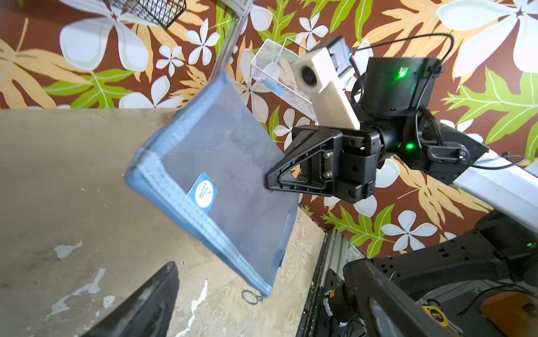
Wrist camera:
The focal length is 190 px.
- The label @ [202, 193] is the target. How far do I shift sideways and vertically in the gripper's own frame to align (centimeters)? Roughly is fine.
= 4 to the left, then 2 up
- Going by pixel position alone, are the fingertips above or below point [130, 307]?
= above
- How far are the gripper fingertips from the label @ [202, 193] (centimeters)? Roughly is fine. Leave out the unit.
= 6
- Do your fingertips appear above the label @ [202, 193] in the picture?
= no
